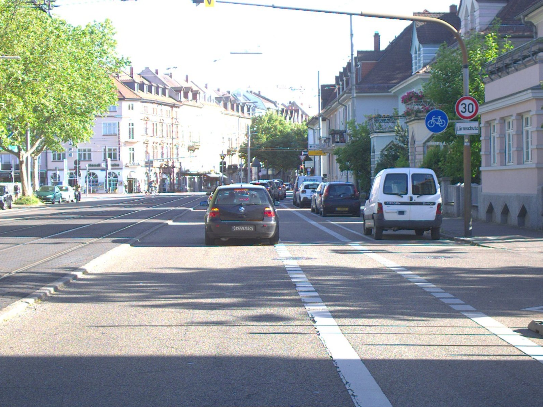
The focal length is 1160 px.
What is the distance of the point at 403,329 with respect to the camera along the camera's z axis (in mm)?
11835

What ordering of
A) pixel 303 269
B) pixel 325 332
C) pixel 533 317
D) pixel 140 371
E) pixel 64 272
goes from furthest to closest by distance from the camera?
pixel 303 269 → pixel 64 272 → pixel 533 317 → pixel 325 332 → pixel 140 371

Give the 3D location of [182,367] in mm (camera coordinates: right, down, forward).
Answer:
(-726, 1336, 9510)

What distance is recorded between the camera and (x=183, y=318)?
41.5 feet

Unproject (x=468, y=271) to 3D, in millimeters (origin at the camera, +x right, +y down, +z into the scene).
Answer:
(3148, 1086, 18680)

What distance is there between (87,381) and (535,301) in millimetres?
7491

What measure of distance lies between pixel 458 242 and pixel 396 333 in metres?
16.1

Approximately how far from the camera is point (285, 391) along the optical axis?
8434 mm

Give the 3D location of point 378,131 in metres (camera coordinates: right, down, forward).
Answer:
(6.90, -4.58, 74.74)

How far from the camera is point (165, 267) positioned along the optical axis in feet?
64.5

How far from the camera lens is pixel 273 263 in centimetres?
2044

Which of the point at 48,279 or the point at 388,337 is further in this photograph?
the point at 48,279

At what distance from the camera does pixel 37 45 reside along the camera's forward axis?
68.5 m

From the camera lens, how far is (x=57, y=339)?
35.8 feet

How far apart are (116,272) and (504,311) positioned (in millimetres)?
7434

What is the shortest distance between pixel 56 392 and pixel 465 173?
3753 cm

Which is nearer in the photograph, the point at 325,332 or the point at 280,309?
the point at 325,332

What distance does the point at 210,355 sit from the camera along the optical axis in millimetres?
9972

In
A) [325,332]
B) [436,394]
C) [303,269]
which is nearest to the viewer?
[436,394]

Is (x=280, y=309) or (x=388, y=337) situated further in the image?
(x=280, y=309)

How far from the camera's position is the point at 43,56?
67.9m

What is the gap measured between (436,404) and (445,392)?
367 millimetres

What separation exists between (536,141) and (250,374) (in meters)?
25.7
